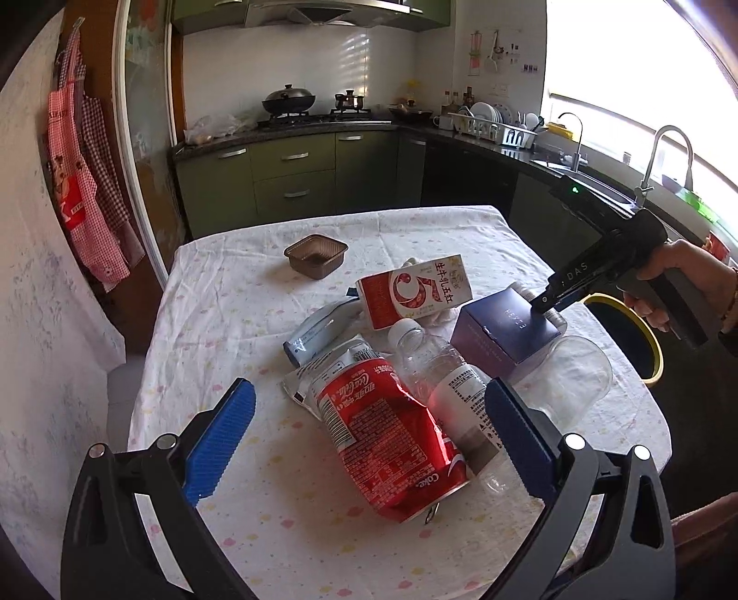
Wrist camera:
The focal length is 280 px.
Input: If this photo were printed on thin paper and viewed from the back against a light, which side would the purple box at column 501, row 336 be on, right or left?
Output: left
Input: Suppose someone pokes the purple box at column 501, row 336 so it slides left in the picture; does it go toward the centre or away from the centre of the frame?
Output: toward the centre
